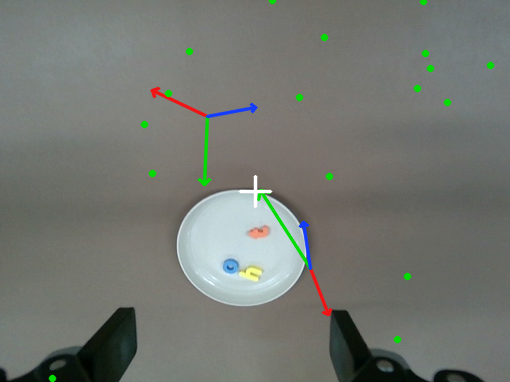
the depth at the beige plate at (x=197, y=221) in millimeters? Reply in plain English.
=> From where the picture was taken, the beige plate at (x=197, y=221) is about 513 millimetres away.
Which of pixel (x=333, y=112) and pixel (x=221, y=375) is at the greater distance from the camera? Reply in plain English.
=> Comparing how far pixel (x=333, y=112) and pixel (x=221, y=375) are from the camera, the farther is pixel (x=221, y=375).
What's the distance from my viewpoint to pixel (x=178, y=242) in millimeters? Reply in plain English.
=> The estimated depth of pixel (x=178, y=242) from the camera is 508 millimetres.
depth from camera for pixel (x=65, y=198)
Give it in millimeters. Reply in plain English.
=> In this image, the depth of pixel (x=65, y=198) is roughly 524 millimetres.
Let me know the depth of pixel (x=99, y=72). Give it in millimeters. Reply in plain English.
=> From where the picture was taken, pixel (x=99, y=72) is about 461 millimetres away.
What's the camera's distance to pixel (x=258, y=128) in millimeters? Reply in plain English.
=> The scene depth at pixel (x=258, y=128) is 472 millimetres.
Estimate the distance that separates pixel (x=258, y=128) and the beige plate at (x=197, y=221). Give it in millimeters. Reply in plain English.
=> Measured in 3D, the distance from pixel (x=258, y=128) to the beige plate at (x=197, y=221) is 170 millimetres.
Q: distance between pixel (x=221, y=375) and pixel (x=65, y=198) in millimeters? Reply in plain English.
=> The real-world distance between pixel (x=221, y=375) and pixel (x=65, y=198) is approximately 422 millimetres.
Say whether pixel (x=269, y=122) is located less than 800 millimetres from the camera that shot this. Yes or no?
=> yes
